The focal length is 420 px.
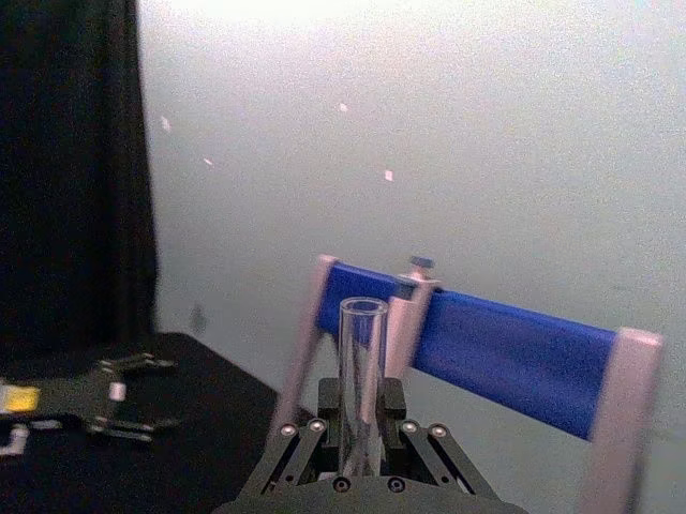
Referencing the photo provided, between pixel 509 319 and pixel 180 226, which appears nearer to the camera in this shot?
pixel 509 319

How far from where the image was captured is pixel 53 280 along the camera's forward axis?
35.47 inches

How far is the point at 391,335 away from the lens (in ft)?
1.077

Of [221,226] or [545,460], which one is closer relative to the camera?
[545,460]

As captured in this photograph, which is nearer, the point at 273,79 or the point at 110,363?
the point at 110,363

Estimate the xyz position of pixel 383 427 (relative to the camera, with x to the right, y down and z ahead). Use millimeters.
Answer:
(14, 57, 140)

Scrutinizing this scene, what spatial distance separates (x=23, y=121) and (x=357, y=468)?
0.991 meters

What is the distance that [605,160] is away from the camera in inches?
13.48

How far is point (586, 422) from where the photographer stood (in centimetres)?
25.6

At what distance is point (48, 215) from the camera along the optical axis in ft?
2.876

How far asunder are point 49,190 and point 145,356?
2.040 ft

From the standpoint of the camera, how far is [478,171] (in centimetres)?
42.0

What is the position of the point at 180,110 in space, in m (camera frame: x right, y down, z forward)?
(-0.322, -0.295, 0.845)

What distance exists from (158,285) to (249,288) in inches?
15.54

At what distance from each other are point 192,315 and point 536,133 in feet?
2.486

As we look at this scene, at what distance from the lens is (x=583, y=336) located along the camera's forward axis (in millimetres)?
264

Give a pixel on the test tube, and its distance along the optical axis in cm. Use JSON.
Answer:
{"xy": [361, 375], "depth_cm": 13.8}

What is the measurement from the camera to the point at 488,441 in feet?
1.448
